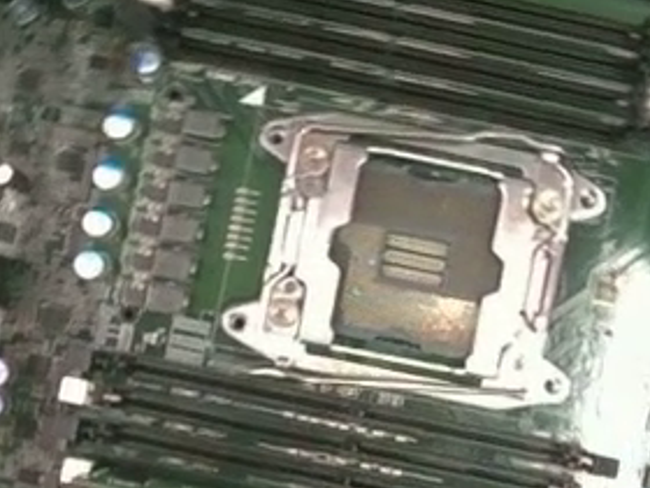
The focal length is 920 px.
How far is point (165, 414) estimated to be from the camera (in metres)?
0.263

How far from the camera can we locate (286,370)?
0.267 meters

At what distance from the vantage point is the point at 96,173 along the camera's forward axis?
0.874ft

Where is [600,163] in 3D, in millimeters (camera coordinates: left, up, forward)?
(-82, 23, 276)

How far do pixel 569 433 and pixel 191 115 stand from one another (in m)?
0.145

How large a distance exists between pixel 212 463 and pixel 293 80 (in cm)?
11.6

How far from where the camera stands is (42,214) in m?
0.274

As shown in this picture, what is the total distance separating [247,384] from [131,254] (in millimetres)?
52

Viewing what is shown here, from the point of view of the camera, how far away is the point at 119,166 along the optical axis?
0.268 meters

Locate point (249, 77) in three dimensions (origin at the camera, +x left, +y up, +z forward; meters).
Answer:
(0.023, 0.049, 0.278)

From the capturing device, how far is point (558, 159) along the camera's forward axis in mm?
270

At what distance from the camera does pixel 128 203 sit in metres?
0.273

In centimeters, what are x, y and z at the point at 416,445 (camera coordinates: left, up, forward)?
(-2.7, -5.9, 26.5)

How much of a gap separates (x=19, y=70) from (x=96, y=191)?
4.4 centimetres

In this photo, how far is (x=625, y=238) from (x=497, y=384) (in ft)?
0.191

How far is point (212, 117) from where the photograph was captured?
0.891 ft

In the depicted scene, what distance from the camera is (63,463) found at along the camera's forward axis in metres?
0.245
